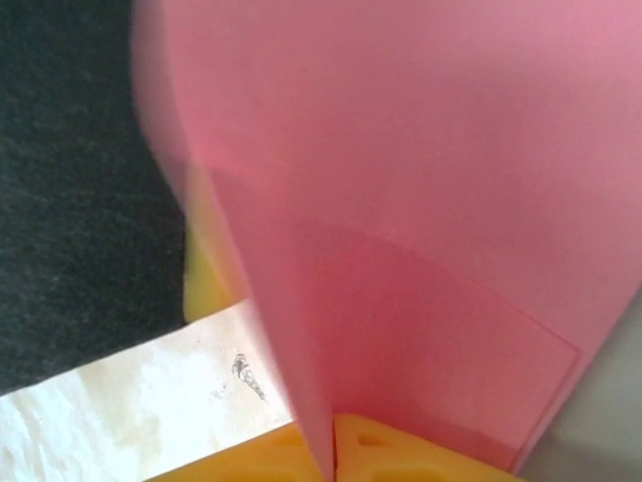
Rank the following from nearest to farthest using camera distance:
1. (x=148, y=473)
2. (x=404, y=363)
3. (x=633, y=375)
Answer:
(x=633, y=375) < (x=404, y=363) < (x=148, y=473)

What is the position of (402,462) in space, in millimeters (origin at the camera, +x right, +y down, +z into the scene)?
(12, 32, 69)

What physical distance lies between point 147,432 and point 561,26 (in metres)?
0.146

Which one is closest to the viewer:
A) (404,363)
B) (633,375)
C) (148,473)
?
(633,375)

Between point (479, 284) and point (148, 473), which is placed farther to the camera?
point (148, 473)

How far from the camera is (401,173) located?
9.2cm

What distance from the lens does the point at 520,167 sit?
3.14 inches

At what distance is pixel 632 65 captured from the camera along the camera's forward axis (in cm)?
7.0

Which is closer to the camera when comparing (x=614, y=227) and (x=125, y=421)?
(x=614, y=227)

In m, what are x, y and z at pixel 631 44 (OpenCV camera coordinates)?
(0.045, -0.029, 0.070)

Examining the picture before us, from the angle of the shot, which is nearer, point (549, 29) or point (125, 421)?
point (549, 29)

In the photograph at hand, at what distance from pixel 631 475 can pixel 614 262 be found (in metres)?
0.032

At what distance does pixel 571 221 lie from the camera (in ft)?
0.248

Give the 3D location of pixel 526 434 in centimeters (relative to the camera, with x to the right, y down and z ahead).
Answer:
(3.5, 3.3, 8.0)

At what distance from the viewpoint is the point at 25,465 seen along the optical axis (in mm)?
202

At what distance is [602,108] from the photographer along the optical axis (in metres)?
0.073

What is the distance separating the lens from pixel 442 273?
89 mm

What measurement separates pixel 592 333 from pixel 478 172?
0.032 m

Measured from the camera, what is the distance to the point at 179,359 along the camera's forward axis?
136 millimetres

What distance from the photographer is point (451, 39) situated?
0.086 m

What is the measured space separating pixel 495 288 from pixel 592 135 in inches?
1.12

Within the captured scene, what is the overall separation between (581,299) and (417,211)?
0.032m

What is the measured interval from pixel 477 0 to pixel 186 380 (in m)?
0.114
